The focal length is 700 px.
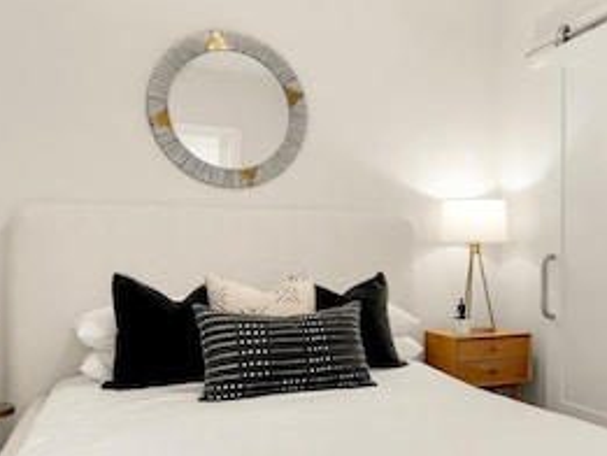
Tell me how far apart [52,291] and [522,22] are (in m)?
2.64

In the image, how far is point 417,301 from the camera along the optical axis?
3.61 metres

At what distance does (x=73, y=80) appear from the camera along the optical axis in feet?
10.7

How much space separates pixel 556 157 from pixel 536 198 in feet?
0.90

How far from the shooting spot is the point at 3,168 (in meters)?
3.17

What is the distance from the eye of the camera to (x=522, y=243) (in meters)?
3.60

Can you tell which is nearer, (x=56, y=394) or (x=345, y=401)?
(x=345, y=401)

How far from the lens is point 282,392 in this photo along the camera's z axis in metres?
2.31

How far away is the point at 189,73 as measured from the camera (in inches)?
133

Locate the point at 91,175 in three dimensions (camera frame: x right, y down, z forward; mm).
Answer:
(-879, -217, 3252)

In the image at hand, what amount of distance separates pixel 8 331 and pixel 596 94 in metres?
2.69

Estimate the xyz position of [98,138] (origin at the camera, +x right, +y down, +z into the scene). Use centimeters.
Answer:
(-85, -38, 327)

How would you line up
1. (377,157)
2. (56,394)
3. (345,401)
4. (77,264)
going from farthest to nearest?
(377,157), (77,264), (56,394), (345,401)

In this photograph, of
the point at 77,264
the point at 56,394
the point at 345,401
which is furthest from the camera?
the point at 77,264

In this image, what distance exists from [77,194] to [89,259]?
318 millimetres

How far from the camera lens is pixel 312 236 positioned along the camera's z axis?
3.35m

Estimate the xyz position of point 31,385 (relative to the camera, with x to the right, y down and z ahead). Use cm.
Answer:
(-106, 63, 301)

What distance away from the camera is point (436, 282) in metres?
3.70

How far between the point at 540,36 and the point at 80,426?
9.17ft

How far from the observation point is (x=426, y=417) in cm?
188

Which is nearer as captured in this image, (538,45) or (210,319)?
(210,319)

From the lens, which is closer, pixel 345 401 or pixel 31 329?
pixel 345 401

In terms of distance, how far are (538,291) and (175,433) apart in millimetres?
2233
